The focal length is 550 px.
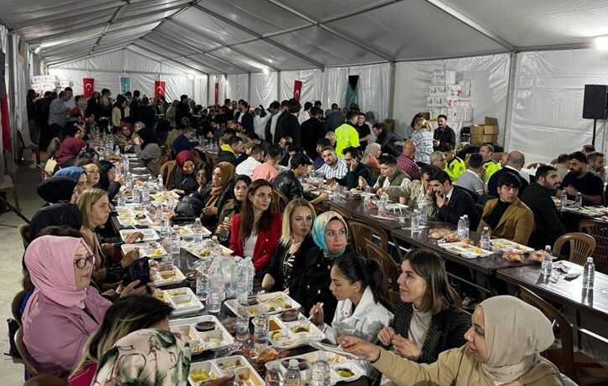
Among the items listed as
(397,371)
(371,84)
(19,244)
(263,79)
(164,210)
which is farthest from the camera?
(263,79)

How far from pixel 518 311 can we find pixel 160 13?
48.5 ft

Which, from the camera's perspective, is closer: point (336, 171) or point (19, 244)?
point (19, 244)

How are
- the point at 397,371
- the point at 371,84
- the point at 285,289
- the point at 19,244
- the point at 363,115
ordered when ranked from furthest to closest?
1. the point at 371,84
2. the point at 363,115
3. the point at 19,244
4. the point at 285,289
5. the point at 397,371

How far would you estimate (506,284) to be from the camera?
4.96m

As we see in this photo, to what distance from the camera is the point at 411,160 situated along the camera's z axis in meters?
8.11

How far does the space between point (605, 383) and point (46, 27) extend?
12193 mm

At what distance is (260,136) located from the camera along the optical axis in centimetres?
1650

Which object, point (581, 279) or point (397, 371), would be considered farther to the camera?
point (581, 279)

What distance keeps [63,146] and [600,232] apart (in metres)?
7.57

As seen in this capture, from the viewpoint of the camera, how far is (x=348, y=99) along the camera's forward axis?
51.5 ft

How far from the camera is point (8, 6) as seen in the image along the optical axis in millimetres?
8579

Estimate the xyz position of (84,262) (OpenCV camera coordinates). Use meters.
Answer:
(-1.11, 0.35, 2.78)

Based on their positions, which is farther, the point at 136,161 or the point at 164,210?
the point at 136,161

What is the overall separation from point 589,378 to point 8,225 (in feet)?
25.2

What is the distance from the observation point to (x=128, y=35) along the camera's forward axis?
19.6 metres

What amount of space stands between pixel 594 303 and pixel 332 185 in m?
4.66

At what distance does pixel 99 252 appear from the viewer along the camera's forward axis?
4372mm

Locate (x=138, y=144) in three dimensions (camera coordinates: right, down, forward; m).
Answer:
(-3.21, -0.95, 10.73)

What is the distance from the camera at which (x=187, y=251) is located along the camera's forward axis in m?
4.55

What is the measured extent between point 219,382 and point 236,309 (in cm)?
100

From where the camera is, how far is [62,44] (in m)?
16.8

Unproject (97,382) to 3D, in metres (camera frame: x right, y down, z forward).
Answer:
(-0.53, 0.49, 1.42)
